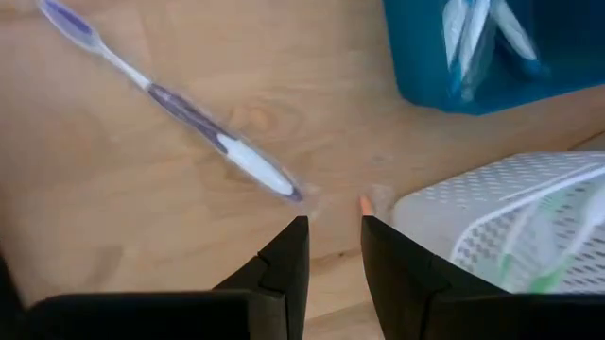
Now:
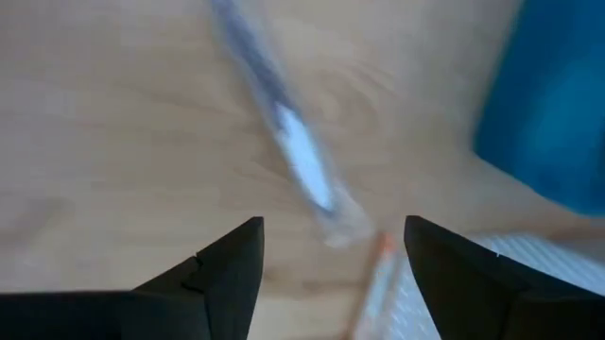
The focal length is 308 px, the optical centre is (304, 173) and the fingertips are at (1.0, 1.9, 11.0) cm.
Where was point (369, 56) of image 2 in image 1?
[275, 74]
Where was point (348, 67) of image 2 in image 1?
[262, 89]
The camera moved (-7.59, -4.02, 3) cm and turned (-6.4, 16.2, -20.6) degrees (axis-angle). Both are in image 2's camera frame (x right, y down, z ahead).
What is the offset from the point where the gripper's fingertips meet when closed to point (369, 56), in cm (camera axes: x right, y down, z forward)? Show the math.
In image 1: (275, 74)
Lens distortion: small
With the camera's turn undone = (275, 74) rotated by (6.4, -16.2, 20.6) degrees = (229, 8)
Shift in x = 229 - 369 = -140 px
Pixels from centre = 229 - 304 = -75 px
Depth = (focal length * move right - pixels from centre * move ahead) / shift = (308 * (-7.59) - (-75) * 3) / (-140) = (-2337.72 - (-225)) / (-140) = -2112.72 / (-140) = 15.1 cm
Right of the camera = (x - centre x) * depth / focal length = (369 - 304) * 15.1 / 308 = 3.2 cm
Down from the camera = (y - centre y) * depth / focal length = (56 - 173) * 15.1 / 308 = -5.7 cm
From the fingertips = (right, down, depth) - fingertips = (3.2, -5.7, 15.1) - (1.0, 1.9, 11.0) = (2.2, -7.6, 4.1) cm
Between the fingers? no
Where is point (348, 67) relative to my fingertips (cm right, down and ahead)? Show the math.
In image 1: (262, 89)
Lens distortion: small
With the camera's turn undone = (262, 89) rotated by (6.4, -16.2, 20.6) degrees = (209, 17)
Shift in x = 209 - 348 = -139 px
Pixels from centre = 209 - 304 = -95 px
Depth = (focal length * move right - pixels from centre * move ahead) / shift = (308 * (-7.59) - (-95) * 3) / (-139) = (-2337.72 - (-285)) / (-139) = -2052.72 / (-139) = 14.8 cm
Right of the camera = (x - centre x) * depth / focal length = (348 - 304) * 14.8 / 308 = 2.1 cm
Down from the camera = (y - centre y) * depth / focal length = (67 - 173) * 14.8 / 308 = -5.1 cm
From the fingertips = (right, down, depth) - fingertips = (2.1, -5.1, 14.8) - (1.0, 1.9, 11.0) = (1.1, -7.0, 3.8) cm
Between the fingers? no
